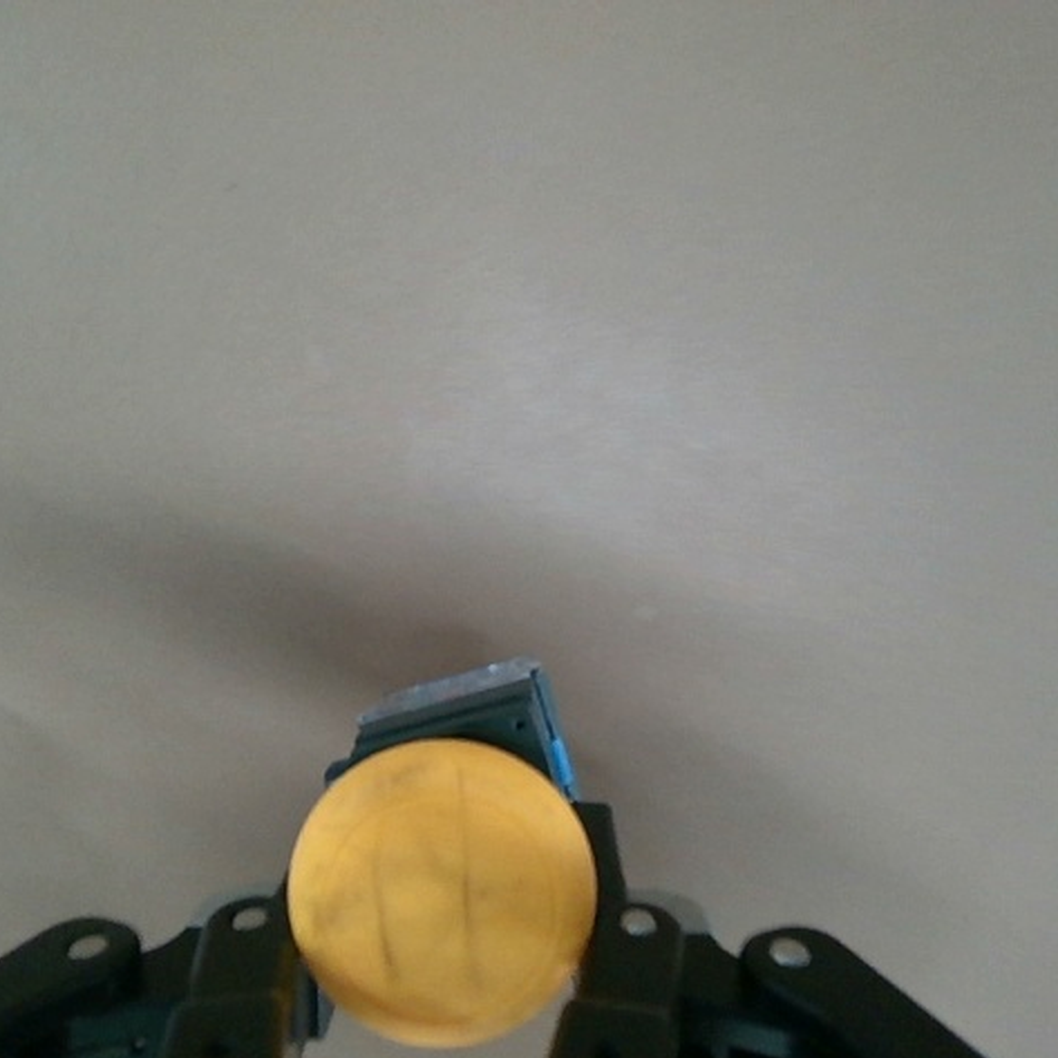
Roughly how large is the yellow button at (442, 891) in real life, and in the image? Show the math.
Actual span ≈ 4.1 cm
Edges: (334, 783), (549, 999)
Span in pixels = √((549 − 334)² + (999 − 783)²) = 305 px
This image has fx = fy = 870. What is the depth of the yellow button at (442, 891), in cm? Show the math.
Distance from the camera = focal length × actual span ÷ span in pixels = 870 × 4.1 ÷ 305 = 11.7 cm
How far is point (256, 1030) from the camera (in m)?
0.088
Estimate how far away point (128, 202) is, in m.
0.222
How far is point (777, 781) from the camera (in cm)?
23.1
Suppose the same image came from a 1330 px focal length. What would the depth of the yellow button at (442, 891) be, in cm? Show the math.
Distance from the camera = focal length × actual span ÷ span in pixels = 1330 × 4.1 ÷ 305 = 17.9 cm
